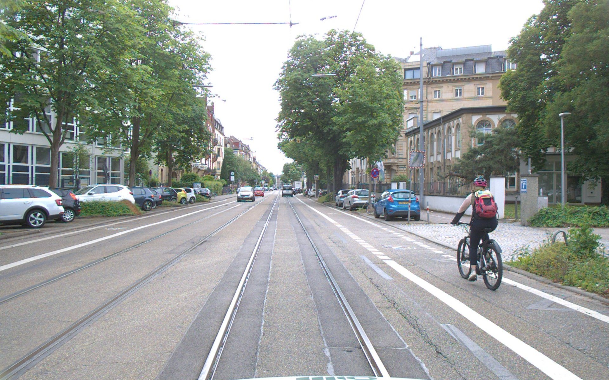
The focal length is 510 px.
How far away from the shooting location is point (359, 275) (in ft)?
29.6

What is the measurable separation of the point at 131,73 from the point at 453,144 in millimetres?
30640

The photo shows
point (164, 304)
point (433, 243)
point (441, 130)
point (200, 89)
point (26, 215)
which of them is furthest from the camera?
point (441, 130)

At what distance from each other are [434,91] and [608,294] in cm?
6783

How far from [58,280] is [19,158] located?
36.9m

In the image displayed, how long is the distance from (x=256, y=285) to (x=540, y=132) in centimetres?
3166

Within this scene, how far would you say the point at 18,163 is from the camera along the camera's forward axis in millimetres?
38363

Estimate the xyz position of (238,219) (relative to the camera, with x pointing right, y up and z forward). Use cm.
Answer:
(-334, -145, 2390)

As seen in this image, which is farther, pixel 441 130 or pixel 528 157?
pixel 441 130

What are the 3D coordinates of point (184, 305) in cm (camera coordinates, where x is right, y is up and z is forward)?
(-161, -145, 657)

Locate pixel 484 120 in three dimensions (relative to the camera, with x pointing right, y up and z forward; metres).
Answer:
(14.91, 5.42, 43.72)

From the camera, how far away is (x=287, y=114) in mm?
46103

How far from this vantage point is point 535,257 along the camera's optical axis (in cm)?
1049

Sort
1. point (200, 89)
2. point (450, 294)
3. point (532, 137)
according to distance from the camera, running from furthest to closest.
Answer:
point (200, 89)
point (532, 137)
point (450, 294)

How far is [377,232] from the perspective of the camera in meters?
18.2

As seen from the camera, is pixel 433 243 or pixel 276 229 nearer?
pixel 433 243

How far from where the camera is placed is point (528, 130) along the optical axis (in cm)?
3531

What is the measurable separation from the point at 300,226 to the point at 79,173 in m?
28.8

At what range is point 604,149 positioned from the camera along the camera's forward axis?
92.0ft

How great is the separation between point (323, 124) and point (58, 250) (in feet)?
129

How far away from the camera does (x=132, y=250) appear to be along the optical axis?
12400 mm

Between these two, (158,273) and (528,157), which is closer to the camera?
(158,273)

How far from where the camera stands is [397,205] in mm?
24239
